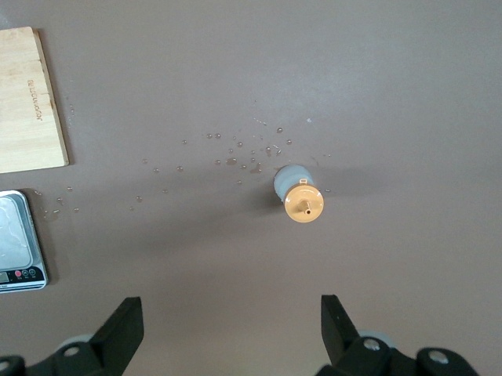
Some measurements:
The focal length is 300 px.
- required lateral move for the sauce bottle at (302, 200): right
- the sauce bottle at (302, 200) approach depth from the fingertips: 248 millimetres
